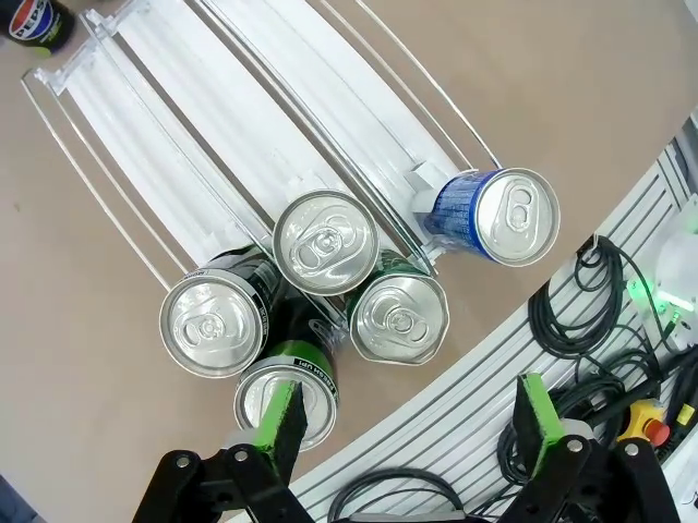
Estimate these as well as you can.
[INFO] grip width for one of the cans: 0.049 metres
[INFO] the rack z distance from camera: 0.295 metres
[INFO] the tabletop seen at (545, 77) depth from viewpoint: 0.315 metres
